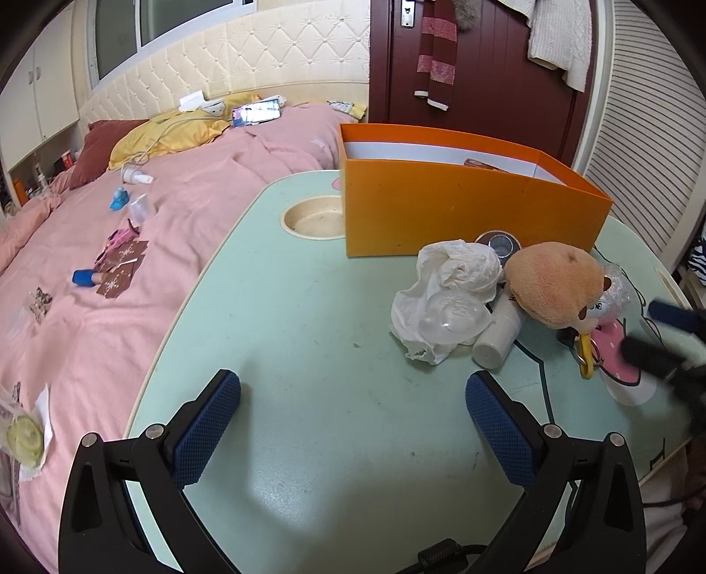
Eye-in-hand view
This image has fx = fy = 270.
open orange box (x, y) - (463, 212)
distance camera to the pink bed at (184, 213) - 336 millimeters
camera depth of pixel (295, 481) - 86 millimeters
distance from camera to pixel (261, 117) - 691 millimeters
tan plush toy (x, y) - (556, 282)
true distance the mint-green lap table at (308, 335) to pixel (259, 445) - 61 millimeters
